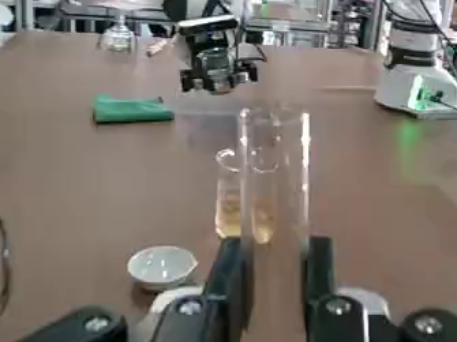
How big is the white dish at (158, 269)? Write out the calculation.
Actual size ≈ 6.6 cm
Opposite edges: (134, 280), (190, 252)
Size in the image = √((190 − 134)² + (280 − 252)²) = 63 px
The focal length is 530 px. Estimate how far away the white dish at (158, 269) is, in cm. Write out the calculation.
Distance from the camera = focal length × actual size ÷ size in the image = 530 × 6.6 ÷ 63 = 55.5 cm
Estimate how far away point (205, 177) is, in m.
0.80
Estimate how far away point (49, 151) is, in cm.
81.9
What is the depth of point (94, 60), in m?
1.38
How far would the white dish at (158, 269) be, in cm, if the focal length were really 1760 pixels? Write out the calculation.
Distance from the camera = focal length × actual size ÷ size in the image = 1760 × 6.6 ÷ 63 = 184.4 cm
